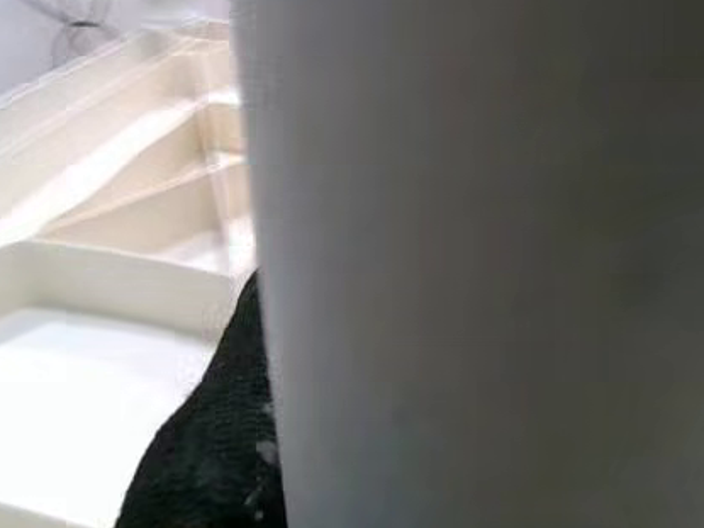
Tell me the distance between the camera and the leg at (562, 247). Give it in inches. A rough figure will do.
2 in
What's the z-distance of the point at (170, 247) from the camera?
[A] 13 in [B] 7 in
A
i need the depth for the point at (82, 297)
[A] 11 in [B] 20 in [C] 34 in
A
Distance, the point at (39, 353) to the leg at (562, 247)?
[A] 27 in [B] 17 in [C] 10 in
C
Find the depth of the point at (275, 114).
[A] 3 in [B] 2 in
B
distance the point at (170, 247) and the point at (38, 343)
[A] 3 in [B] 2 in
A
